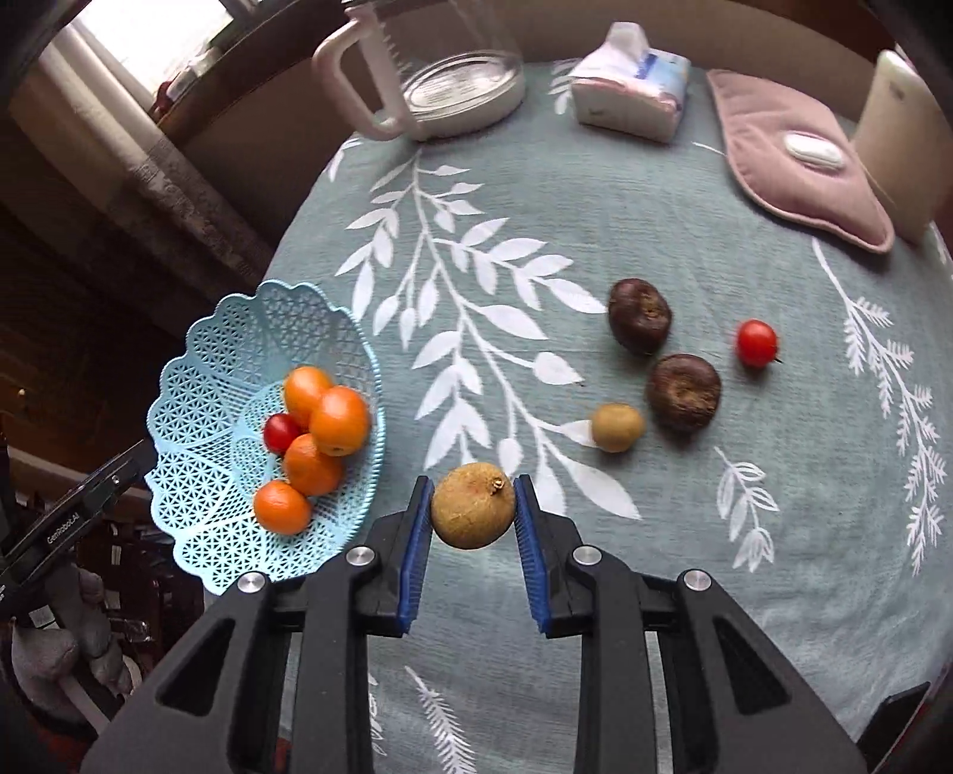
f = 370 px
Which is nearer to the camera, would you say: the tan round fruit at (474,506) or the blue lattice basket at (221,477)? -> the tan round fruit
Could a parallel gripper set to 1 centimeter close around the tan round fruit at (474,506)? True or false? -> false
